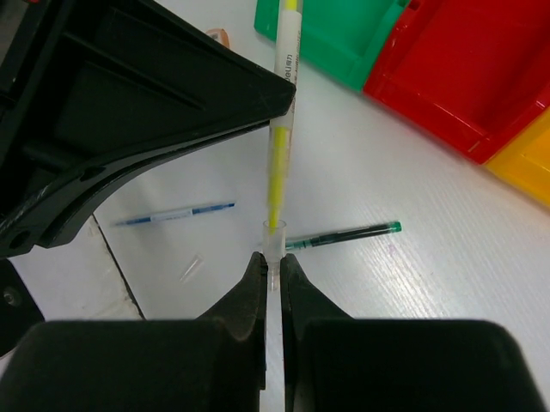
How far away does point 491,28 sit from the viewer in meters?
0.304

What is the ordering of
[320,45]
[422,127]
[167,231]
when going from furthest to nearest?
[167,231] → [422,127] → [320,45]

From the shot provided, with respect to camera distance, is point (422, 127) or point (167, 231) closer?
point (422, 127)

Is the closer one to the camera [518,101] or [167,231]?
[518,101]

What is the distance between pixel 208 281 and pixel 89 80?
26.1 centimetres

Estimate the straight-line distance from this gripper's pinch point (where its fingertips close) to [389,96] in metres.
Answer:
0.203

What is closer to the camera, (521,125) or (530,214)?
(521,125)

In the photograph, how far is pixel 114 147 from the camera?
0.120 meters

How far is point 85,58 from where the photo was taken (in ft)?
0.379

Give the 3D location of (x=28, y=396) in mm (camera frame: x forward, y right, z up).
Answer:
(30, -22, -17)

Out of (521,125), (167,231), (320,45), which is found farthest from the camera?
(167,231)

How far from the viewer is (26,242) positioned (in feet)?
0.385

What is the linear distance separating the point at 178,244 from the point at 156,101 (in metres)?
0.254

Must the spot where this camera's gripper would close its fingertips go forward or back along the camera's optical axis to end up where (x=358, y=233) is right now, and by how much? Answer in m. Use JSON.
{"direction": "forward", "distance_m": 0.169}

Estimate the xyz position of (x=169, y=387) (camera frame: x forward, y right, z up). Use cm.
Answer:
(3.0, -1.0, -1.6)

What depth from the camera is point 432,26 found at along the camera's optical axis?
0.311 metres

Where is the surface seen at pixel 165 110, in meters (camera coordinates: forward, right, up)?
(0.123, -0.042, 0.036)

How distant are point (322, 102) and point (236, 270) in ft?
0.620

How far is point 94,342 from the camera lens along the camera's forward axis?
3.3cm

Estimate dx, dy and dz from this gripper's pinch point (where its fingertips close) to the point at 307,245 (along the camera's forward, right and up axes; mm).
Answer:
(178, 29, -12)

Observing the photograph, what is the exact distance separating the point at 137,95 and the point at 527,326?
352 mm

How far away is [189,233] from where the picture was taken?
1.162 feet

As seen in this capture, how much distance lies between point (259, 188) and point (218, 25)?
0.179m

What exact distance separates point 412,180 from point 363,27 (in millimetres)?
156

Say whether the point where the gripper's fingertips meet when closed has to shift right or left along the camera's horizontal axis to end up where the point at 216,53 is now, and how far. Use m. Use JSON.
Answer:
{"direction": "left", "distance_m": 0.021}

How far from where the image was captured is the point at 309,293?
9.7 cm

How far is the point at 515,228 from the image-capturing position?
0.298 m
